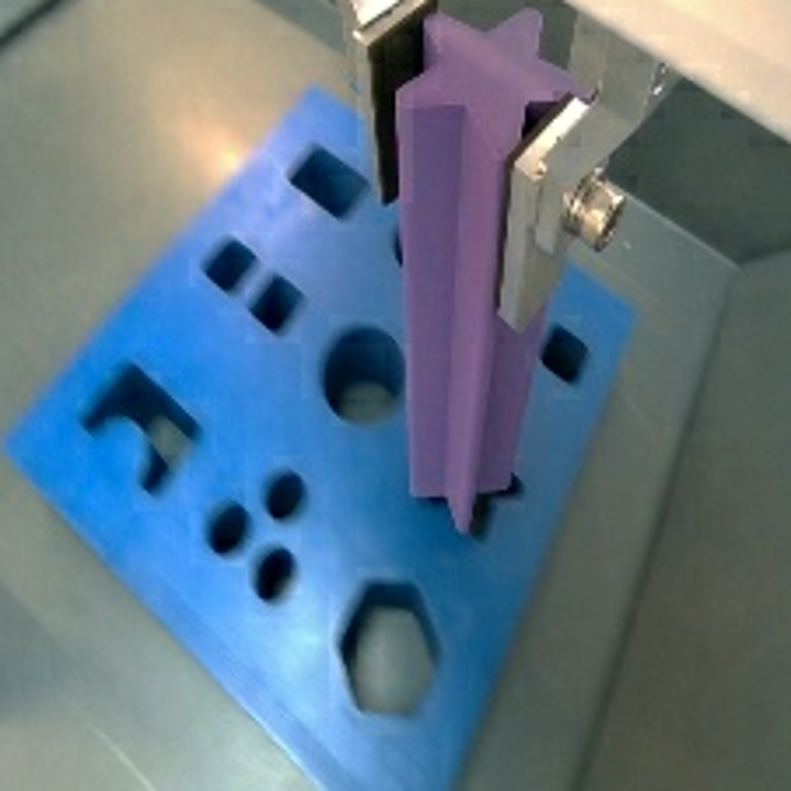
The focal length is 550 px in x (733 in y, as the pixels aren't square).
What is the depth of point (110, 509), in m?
0.23
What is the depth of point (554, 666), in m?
0.27
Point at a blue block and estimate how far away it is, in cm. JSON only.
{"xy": [204, 442], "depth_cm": 25.0}
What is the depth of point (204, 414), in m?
0.26
